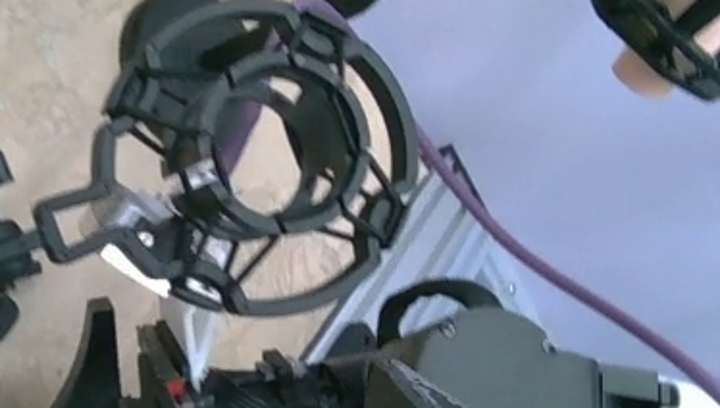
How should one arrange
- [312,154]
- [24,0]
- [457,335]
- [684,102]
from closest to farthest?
[312,154] → [457,335] → [24,0] → [684,102]

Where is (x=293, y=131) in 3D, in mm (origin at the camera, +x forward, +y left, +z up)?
(256, 21, 22)

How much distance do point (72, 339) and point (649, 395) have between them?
276mm

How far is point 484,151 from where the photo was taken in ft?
2.38

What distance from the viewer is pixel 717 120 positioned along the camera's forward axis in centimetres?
63.9

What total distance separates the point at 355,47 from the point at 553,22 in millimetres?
415

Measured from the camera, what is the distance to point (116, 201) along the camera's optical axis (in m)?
0.22

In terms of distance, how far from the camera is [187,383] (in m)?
0.28

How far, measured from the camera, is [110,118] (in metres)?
0.22

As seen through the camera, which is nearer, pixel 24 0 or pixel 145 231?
pixel 145 231

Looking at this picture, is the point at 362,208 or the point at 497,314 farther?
the point at 497,314

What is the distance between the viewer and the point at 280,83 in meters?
0.25

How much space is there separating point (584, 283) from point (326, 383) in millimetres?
488

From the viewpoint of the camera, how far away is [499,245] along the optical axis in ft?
2.52

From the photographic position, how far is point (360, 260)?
0.26 m

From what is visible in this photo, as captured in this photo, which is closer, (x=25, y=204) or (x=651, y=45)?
(x=651, y=45)

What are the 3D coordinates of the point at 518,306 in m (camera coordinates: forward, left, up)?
(0.765, -0.135, -0.091)

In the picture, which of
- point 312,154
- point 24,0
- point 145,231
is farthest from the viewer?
point 24,0

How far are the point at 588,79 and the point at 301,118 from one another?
44.8cm

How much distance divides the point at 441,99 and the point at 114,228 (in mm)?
516

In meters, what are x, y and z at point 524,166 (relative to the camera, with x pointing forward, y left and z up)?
(0.722, -0.130, 0.030)

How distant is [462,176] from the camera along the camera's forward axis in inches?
29.22

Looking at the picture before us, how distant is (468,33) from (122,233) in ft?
1.61
